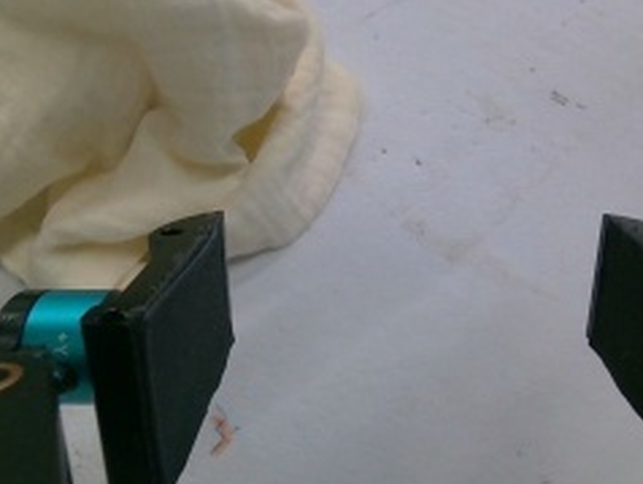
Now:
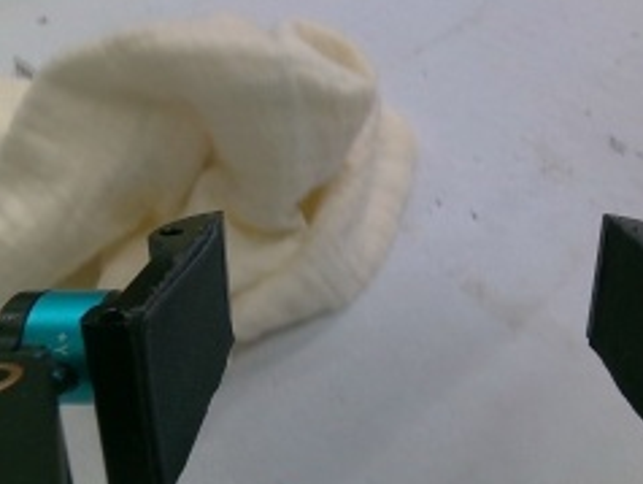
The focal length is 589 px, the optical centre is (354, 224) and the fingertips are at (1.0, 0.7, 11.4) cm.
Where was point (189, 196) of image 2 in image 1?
[133, 137]
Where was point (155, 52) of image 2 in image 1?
out of view
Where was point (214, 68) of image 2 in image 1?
out of view
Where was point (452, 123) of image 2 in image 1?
[400, 78]
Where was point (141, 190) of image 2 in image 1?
[84, 126]
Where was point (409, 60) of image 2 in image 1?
[361, 23]
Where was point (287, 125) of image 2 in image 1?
[219, 52]
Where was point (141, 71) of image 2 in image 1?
out of view
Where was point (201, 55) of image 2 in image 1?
out of view
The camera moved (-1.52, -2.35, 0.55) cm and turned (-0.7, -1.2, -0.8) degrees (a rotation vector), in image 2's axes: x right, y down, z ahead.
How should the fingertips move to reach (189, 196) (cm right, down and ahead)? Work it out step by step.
In image 1: (133, 137)
Lens distortion: small
Corrected for the turn = (133, 137) rotated by (0.7, 1.2, 0.8) degrees = (148, 127)
Parallax in y = 127 - 196 = -69 px
Pixels from centre = 127 - 224 = -97 px
Depth = (focal length × move down - pixels from centre × move ahead) / parallax = (589 × (-2.35) - (-97) × 0.55) / (-69) = (-1384.15 - (-53.35)) / (-69) = -1330.8 / (-69) = 19.3 cm
Right of the camera = (x - centre x) × depth / focal length = (189 - 354) × 19.3 / 589 = -5.4 cm
Down from the camera = (y - centre y) × depth / focal length = (196 - 224) × 19.3 / 589 = -0.9 cm
From the fingertips = (right, down, depth) - fingertips = (-5.4, -0.9, 19.3) - (1.0, 0.7, 11.4) = (-6.4, -1.6, 7.9) cm
Would the fingertips close on that exact spot? no
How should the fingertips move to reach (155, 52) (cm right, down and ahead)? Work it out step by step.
In image 1: out of view, so can't triangulate
Depth by eye ≈ 14.4 cm
Right of the camera = (x - centre x) × depth / focal length = (155 - 354) × 14.4 / 589 = -4.9 cm
Down from the camera = (y - centre y) × depth / focal length = (52 - 224) × 14.4 / 589 = -4.2 cm
From the fingertips = (right, down, depth) - fingertips = (-4.9, -4.2, 14.4) - (1.0, 0.7, 11.4) = (-5.9, -4.9, 3.0) cm
Would the fingertips close on that exact spot? no
